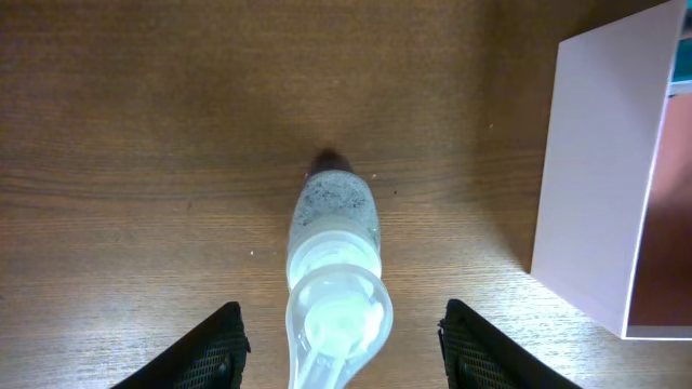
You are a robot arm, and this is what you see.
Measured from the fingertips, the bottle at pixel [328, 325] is 0.4 in away.
